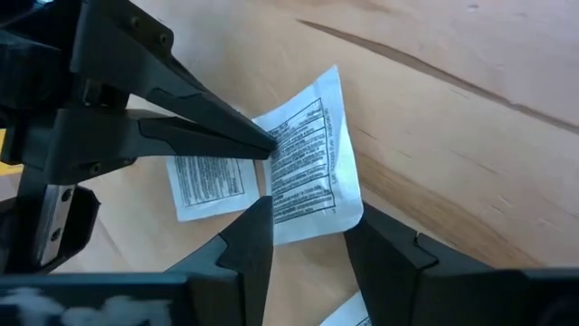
To point right at the packet at column 303, row 167, I need to shift 0.5 centimeters left and 1.3 centimeters up.
